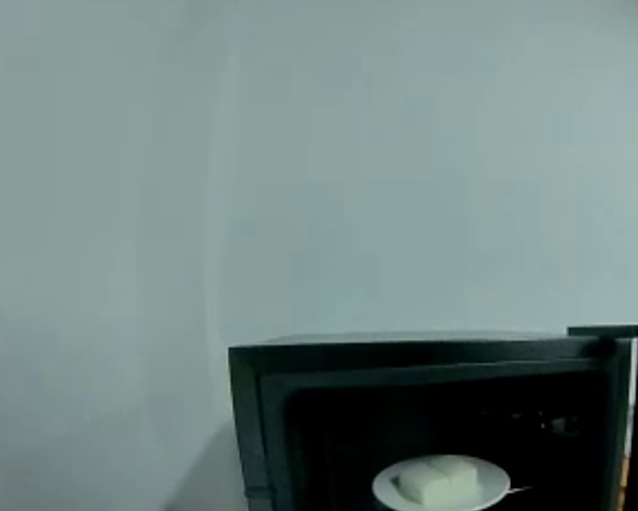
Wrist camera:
Camera distance of the pale block near (448, 482) (cm)? Roughly is fine.
Answer: 27 cm
Need depth of the surface at (195, 200) from the camera. Give it in cm. Roughly is fine.
Answer: 77 cm
How far away does the surface at (507, 220) sit from the point where this was shot (cm)? Roughly is fine.
Answer: 73 cm
How much distance lies between the surface at (296, 301) and the surface at (195, 200), point to point (cm)? Roughly is fine.
Answer: 30 cm
How far are the pale block near (448, 482) and the surface at (507, 220) from each other (cm)? Roughly is fine.
Answer: 65 cm
